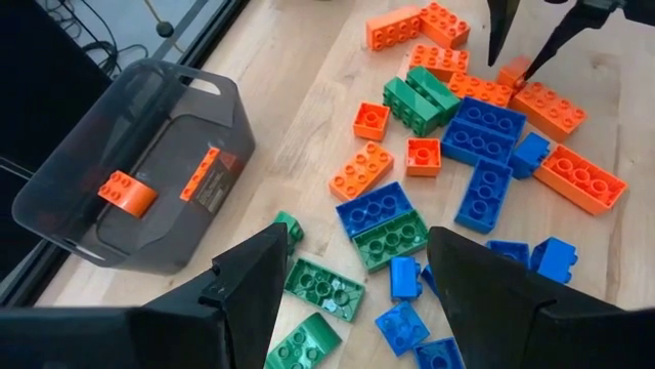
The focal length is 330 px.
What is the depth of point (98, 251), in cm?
34.6
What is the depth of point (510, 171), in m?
0.31
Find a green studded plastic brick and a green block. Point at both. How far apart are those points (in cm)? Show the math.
Green studded plastic brick: pixel (333, 292), depth ≈ 28.9 cm
Green block: pixel (396, 239), depth ≈ 30.4 cm
Gap across the image ≈ 7.3 cm
Depth gap = 30.4 − 28.9 = 1.5 cm
Straight-line distance = √(gap across the image² + depth gap²) = √(7.3² + 1.5²) = 7.5 cm
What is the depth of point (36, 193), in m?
0.29
